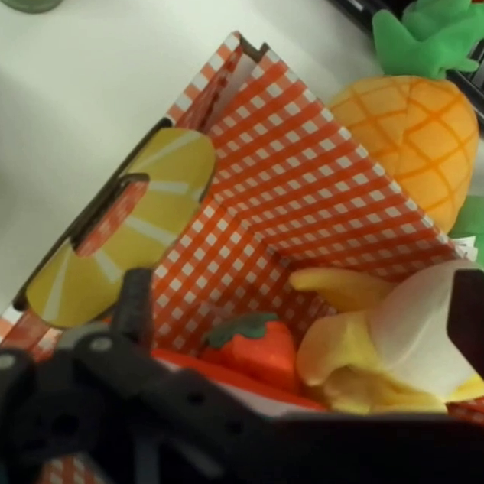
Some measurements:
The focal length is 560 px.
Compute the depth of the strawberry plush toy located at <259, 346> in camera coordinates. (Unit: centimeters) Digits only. 25.3
